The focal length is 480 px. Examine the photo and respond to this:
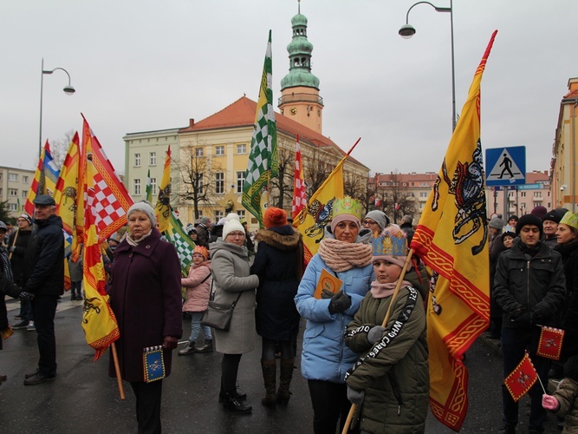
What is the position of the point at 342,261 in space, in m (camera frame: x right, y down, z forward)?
(0.42, 0.35, 3.68)

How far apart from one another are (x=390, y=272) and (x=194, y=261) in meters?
5.40

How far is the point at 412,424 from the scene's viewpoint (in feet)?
9.95

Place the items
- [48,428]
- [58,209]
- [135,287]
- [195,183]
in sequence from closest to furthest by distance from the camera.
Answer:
[135,287] < [48,428] < [58,209] < [195,183]

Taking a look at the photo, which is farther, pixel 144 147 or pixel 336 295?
pixel 144 147

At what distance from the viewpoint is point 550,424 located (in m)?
4.88

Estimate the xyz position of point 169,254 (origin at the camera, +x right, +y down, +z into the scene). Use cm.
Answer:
(-101, 32, 401)

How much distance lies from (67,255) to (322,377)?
25.1 feet

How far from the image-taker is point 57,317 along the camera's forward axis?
10091 millimetres

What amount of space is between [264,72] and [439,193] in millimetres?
4480

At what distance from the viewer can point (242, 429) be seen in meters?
4.61

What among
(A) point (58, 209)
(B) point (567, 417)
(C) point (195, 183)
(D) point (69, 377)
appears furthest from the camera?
(C) point (195, 183)

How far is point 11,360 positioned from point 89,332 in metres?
4.04

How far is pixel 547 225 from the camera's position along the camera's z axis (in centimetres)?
593

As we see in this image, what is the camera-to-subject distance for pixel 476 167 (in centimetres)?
374

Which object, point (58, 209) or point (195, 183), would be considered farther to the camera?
point (195, 183)

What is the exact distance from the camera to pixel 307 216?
7449mm

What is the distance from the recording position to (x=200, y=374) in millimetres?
6348

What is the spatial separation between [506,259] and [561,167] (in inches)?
1717

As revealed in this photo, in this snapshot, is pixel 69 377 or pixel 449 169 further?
pixel 69 377

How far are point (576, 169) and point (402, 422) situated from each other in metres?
41.0

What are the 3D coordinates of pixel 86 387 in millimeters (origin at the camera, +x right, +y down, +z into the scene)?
(-2482, 2084, 5791)

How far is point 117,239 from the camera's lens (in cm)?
1344
